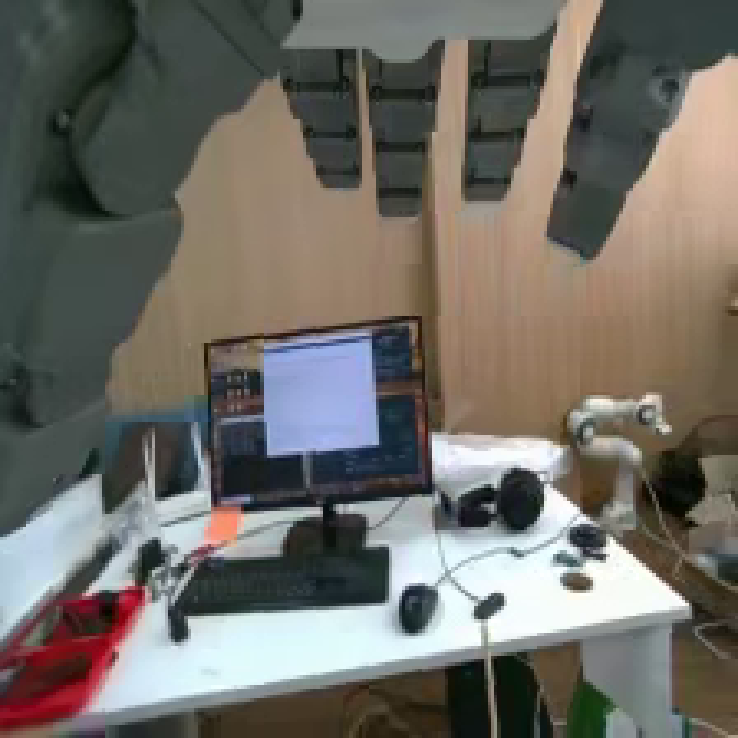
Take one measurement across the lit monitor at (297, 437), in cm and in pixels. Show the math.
Physical size ≈ 52.6 cm
Edges: (212, 443), (425, 429)
Size in the image = √((425 - 212)² + (443 - 429)²) = 213 px
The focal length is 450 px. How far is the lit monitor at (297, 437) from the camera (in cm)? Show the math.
Depth = focal length × physical size / size in the image = 450 × 52.6 / 213 = 111.1 cm
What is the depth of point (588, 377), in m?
2.710
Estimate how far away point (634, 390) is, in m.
2.758
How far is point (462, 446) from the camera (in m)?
1.162
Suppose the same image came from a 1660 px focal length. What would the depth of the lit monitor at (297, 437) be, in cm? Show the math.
Depth = focal length × physical size / size in the image = 1660 × 52.6 / 213 = 409.9 cm
